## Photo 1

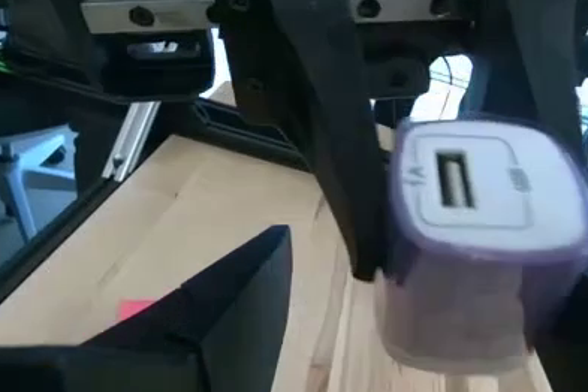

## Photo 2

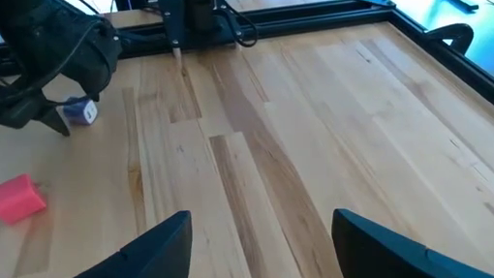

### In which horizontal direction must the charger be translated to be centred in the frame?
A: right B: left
A

